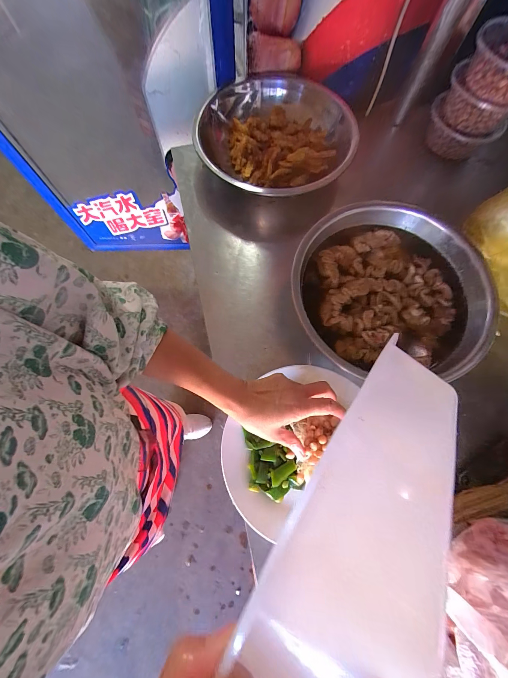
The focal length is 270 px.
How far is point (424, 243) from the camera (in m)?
0.400
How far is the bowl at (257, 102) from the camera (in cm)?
54.0
